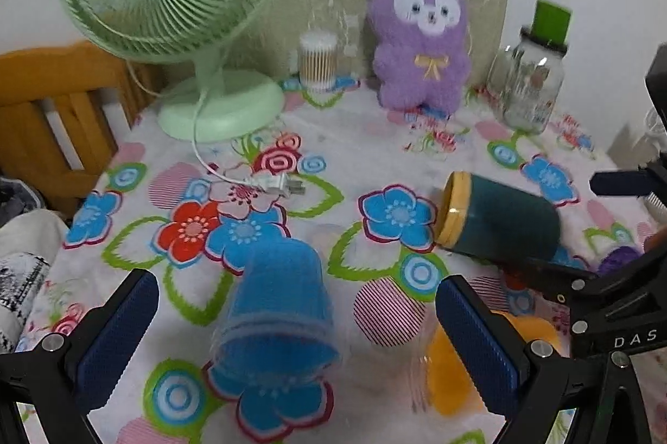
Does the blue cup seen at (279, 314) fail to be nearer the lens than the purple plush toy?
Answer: no
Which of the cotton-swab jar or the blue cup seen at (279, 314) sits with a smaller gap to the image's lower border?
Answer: the blue cup
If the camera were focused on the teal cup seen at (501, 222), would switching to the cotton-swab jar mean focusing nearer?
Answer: no
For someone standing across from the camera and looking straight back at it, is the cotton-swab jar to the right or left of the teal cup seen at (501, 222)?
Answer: right
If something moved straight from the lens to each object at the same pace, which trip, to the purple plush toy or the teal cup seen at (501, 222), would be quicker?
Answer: the teal cup
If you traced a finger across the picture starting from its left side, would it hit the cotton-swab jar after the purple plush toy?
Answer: no
